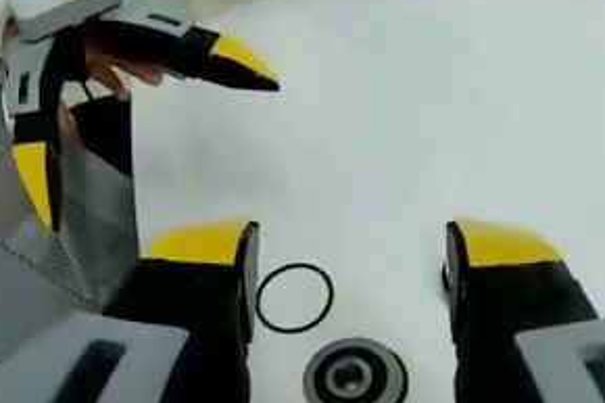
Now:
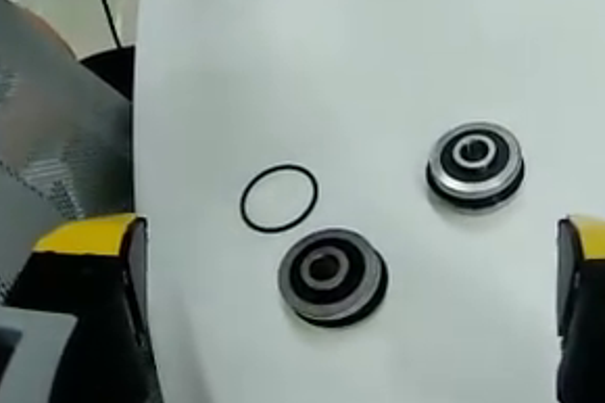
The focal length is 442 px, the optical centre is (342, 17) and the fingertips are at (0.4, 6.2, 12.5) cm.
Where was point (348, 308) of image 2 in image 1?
out of view
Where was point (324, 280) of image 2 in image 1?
[349, 389]
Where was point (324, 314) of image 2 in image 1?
out of view
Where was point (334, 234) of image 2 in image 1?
[356, 343]
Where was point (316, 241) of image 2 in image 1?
[337, 350]
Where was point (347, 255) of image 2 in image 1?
[369, 364]
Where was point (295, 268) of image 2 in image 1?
[319, 375]
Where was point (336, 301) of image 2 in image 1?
out of view
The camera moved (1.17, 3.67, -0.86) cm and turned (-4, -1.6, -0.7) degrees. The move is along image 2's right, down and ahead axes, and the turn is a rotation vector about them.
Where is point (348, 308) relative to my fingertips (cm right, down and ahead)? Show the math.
Same point in image 1: out of view, so can't triangulate
Estimated depth ≈ 13.6 cm
Right of the camera ≈ 0.2 cm
Down from the camera ≈ 10.6 cm
From the fingertips = (right, down, depth) − fingertips = (0.2, 10.6, 13.6) − (0.4, 6.2, 12.5) = (-0.2, 4.4, 1.1) cm
Between the fingers? no
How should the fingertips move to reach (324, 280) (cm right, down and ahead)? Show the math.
Same point in image 1: (349, 389)
Lens distortion: too large to triangulate
Estimated depth ≈ 14.5 cm
Right of the camera ≈ -0.7 cm
Down from the camera ≈ 9.9 cm
From the fingertips = (right, down, depth) − fingertips = (-0.7, 9.9, 14.5) − (0.4, 6.2, 12.5) = (-1.1, 3.7, 2.0) cm
Between the fingers? no
